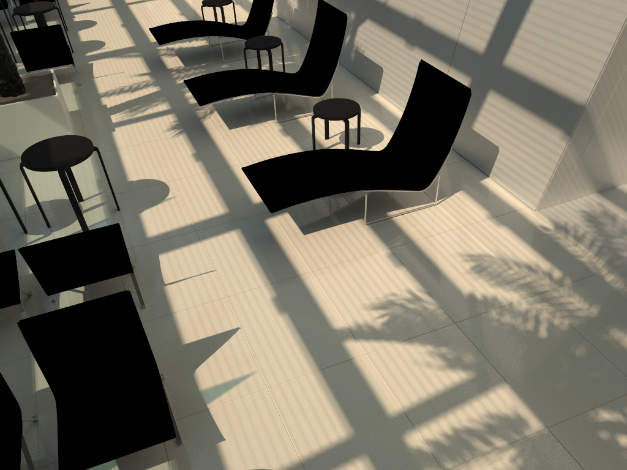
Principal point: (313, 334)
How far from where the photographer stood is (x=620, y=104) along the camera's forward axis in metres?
4.95

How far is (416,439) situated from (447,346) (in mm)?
926

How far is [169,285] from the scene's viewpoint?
491cm

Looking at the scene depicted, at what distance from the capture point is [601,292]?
15.0 feet

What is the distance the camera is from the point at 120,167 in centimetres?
653

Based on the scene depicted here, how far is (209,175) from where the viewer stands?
20.6 feet

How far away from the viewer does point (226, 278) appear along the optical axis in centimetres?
495

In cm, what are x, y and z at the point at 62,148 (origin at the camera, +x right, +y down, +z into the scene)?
(-247, -183, 525)

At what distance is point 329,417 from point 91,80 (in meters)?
7.67

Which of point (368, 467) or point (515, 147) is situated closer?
point (368, 467)

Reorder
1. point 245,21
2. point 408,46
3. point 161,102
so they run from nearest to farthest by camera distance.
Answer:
point 408,46
point 161,102
point 245,21

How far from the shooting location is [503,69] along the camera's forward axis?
18.3ft

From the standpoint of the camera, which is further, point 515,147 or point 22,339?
point 515,147

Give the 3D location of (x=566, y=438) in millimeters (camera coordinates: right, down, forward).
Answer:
(1703, 703, 3599)

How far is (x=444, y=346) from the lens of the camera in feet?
13.9

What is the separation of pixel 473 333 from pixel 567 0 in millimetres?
3184

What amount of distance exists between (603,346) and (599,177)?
2286mm

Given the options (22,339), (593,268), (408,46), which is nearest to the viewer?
(22,339)

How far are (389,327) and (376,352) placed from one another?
308 mm

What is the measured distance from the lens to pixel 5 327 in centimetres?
462

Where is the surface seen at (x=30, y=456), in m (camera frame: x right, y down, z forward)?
(-1.85, 0.80, 3.49)

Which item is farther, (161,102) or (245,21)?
(245,21)

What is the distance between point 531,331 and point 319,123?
14.2 ft
